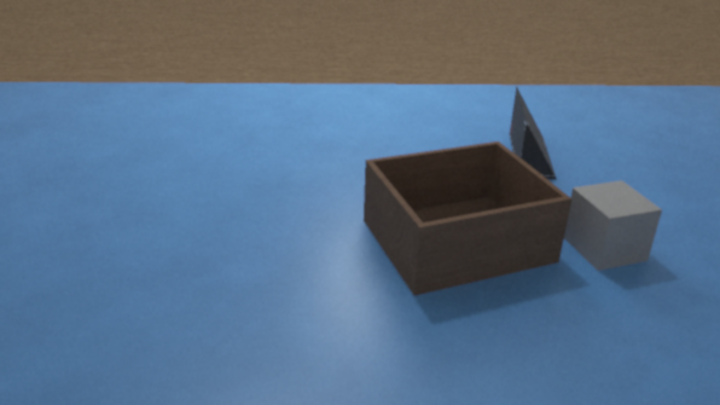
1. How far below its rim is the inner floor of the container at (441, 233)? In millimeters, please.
65
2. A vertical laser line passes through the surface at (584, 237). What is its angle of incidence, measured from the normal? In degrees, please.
90
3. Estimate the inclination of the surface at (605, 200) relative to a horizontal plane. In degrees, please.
0
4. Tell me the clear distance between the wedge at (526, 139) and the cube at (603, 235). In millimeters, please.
109
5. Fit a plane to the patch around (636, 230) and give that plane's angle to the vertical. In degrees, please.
0
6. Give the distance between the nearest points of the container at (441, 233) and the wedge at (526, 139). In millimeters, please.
67
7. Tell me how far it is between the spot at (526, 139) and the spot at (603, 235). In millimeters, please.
183
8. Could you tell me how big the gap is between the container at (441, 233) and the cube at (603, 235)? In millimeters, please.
28
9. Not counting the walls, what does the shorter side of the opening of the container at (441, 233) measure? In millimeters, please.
116
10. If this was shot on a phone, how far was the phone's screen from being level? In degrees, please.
59
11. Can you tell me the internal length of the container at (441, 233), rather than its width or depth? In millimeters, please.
141
